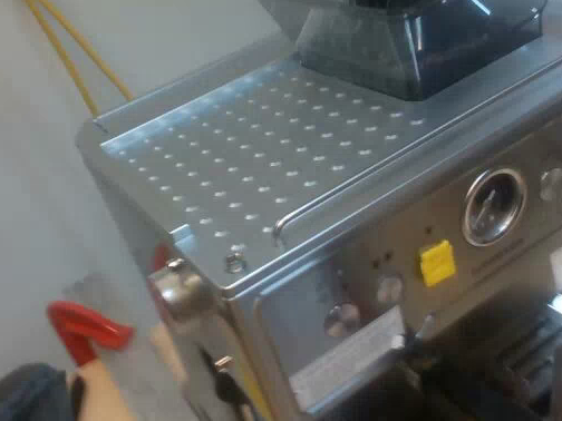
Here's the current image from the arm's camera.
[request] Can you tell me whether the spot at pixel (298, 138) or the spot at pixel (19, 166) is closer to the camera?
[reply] spot at pixel (298, 138)
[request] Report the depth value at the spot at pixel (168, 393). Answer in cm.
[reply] 63.1
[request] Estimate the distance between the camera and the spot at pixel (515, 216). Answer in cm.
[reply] 37.3
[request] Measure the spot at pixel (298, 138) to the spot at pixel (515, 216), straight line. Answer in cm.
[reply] 12.8
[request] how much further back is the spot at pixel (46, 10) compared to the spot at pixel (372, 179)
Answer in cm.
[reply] 32.3
